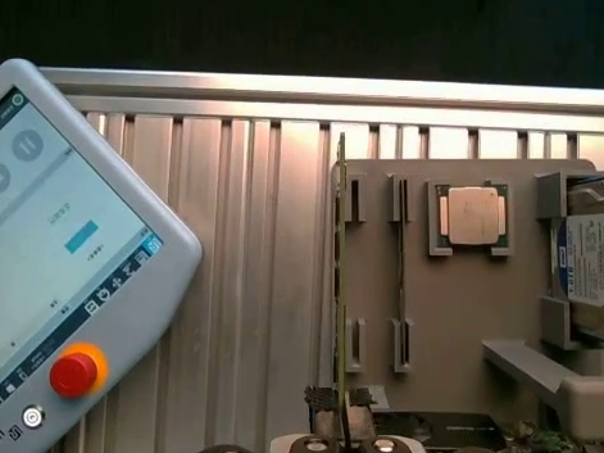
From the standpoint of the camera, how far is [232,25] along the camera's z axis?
50.84 inches

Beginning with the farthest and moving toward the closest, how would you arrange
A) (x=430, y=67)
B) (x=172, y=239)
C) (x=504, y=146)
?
(x=430, y=67) > (x=504, y=146) > (x=172, y=239)

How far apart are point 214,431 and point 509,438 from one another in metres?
0.218

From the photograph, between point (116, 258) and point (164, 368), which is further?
point (164, 368)

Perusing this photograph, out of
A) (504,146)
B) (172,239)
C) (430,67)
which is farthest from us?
(430,67)

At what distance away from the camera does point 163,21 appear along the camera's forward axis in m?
1.298

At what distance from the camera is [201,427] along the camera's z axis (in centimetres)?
40.3

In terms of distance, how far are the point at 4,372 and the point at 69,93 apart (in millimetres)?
224

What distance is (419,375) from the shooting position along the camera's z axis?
0.387 m

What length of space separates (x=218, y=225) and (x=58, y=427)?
0.615 feet

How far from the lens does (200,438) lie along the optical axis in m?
0.402

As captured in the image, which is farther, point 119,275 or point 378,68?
point 378,68

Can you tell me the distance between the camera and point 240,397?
0.402 meters

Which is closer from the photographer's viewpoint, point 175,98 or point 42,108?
point 42,108

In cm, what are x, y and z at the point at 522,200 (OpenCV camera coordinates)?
(17.3, -2.0, 39.0)

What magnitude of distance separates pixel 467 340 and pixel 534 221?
0.350 ft

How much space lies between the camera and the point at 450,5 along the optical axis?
4.177 ft

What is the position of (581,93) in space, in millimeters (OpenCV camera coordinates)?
(227, -108, 397)

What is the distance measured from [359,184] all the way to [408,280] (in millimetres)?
85

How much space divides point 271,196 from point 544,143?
8.86 inches

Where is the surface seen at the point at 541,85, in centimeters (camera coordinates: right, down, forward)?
(61.3, -36.1, 125.5)

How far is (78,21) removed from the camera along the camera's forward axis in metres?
1.305

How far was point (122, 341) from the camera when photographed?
0.369 meters
